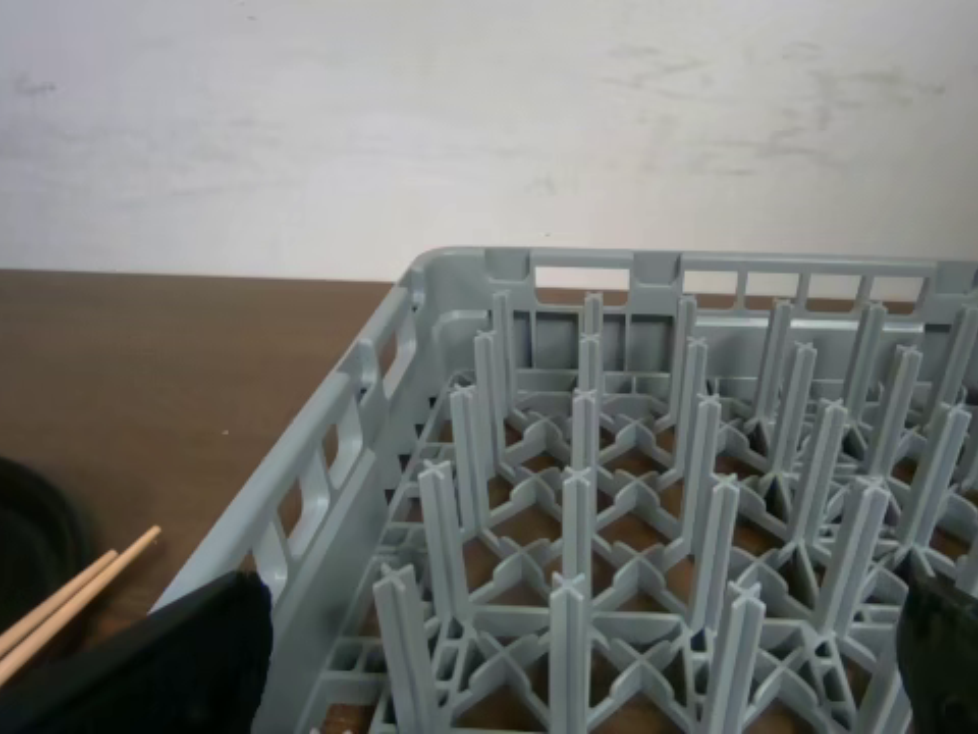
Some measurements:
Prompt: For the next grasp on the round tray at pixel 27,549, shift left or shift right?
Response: Left.

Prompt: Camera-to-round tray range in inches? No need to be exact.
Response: Approximately 13 in.

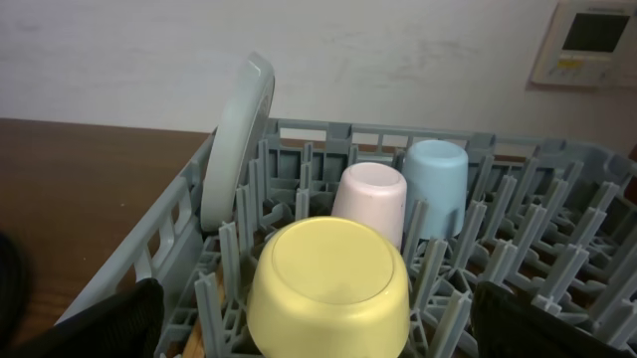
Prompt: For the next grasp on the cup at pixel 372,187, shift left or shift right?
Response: Right.

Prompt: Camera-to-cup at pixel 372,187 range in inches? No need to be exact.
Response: Approximately 11 in.

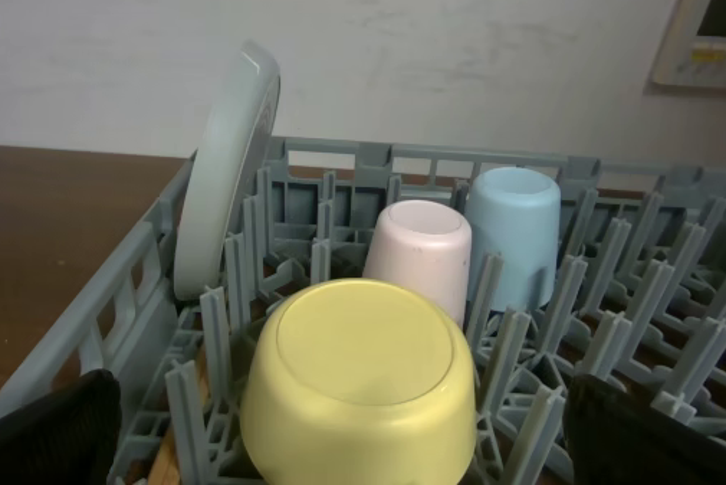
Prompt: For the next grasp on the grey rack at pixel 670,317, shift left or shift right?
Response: Right.

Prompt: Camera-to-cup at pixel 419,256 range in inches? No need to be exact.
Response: Approximately 11 in.

